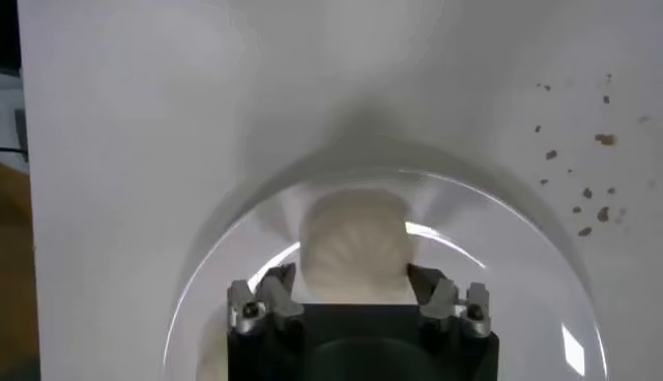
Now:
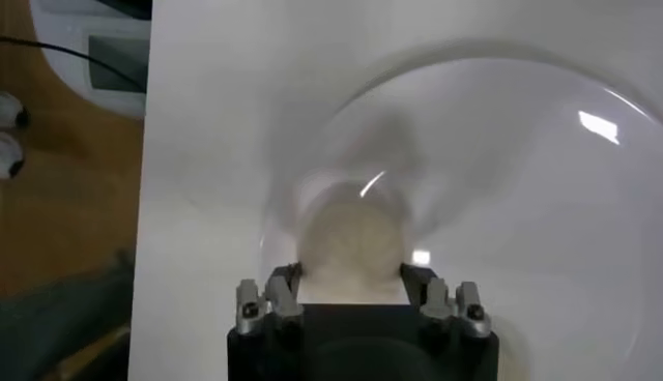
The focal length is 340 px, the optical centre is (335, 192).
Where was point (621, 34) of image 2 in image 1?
[480, 120]
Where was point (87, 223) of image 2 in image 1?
hidden
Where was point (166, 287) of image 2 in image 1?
out of view
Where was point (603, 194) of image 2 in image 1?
[486, 273]
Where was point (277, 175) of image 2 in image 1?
[177, 292]
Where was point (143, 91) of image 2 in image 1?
hidden
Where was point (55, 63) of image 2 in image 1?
out of view
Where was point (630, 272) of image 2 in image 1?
[521, 341]
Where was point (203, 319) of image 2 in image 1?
out of view
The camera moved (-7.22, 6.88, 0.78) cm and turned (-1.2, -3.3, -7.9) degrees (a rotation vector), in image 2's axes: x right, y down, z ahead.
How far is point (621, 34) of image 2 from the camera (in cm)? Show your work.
In image 1: (480, 120)
Lens distortion: small
With the camera's turn undone = (480, 120) rotated by (1.2, 3.3, 7.9) degrees = (514, 133)
Parallax in x = 514 − 621 = -107 px
Pixels from centre = 514 − 335 = 179 px
Depth = (focal length × move right − pixels from centre × move ahead) ÷ parallax = (340 × (-7.22) − 179 × 0.78) ÷ (-107) = (-2454.8 − 139.62) ÷ (-107) = -2594.42 ÷ (-107) = 24.2 cm
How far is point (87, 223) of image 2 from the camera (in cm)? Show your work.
In image 1: hidden, so can't triangulate
Estimated depth ≈ 108.3 cm
